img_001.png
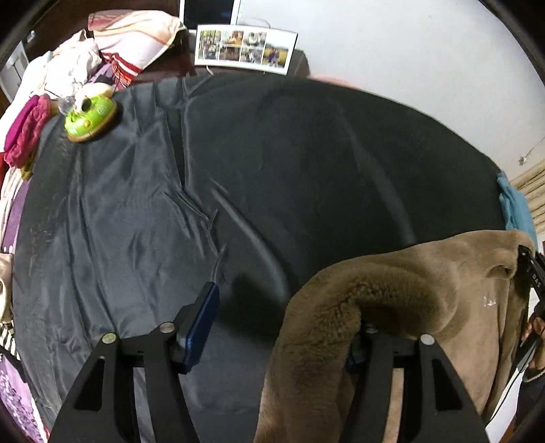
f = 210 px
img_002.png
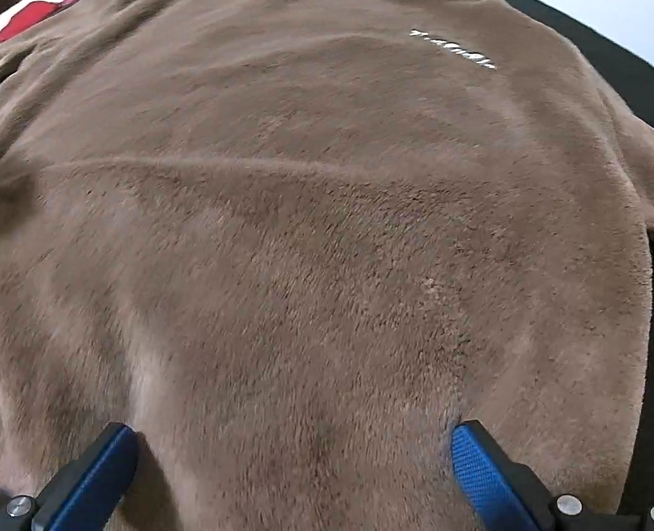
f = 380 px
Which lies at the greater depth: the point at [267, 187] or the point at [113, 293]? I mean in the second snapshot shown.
For the point at [267, 187] versus the point at [113, 293], the deeper object is the point at [267, 187].
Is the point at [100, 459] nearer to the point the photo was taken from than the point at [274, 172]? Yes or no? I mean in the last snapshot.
yes
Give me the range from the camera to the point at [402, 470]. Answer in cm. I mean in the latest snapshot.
Looking through the camera, the point at [402, 470] is about 9.4 cm away.
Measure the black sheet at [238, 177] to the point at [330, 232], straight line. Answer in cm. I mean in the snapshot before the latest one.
From the black sheet at [238, 177] to the point at [330, 232] it is 9.1 cm.
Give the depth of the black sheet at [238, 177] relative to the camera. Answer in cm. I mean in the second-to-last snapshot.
The range from the camera to the black sheet at [238, 177] is 17.3 cm.
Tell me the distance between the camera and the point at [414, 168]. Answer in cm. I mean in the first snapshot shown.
The distance from the camera to the point at [414, 168] is 21.4 cm.
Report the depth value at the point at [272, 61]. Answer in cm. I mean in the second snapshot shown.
The camera sees the point at [272, 61] at a depth of 18.3 cm.
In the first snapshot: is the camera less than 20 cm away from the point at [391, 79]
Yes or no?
no
